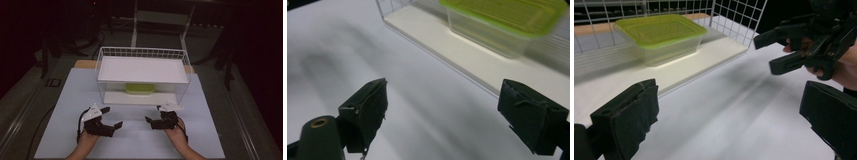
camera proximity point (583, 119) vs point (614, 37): Point (583, 119)
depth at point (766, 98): 29 cm
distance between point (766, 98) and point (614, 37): 34 cm
